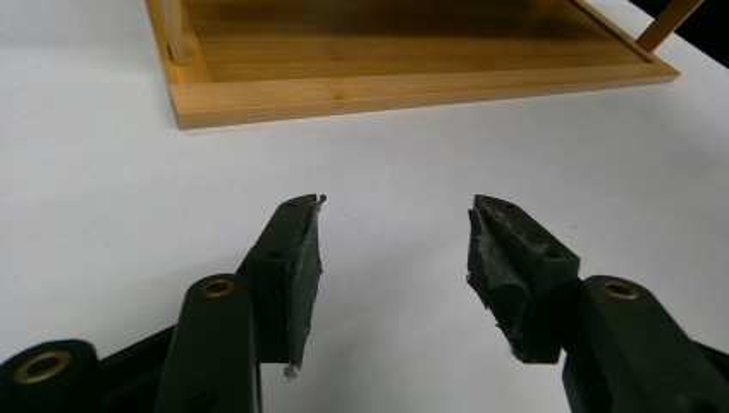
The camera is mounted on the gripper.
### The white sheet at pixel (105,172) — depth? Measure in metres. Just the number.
0.144

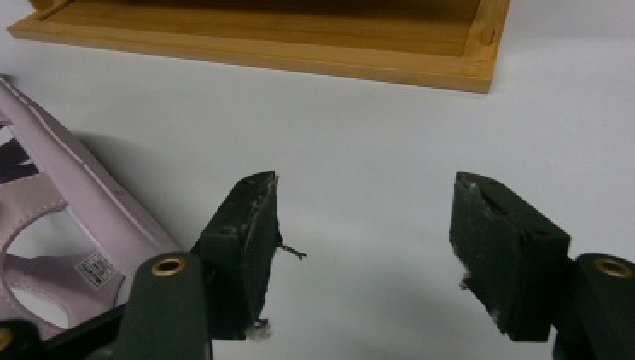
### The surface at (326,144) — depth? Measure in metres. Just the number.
0.209

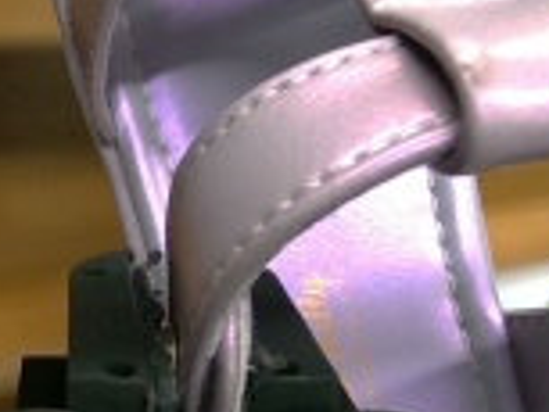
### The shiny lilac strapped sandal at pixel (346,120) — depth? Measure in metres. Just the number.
0.077

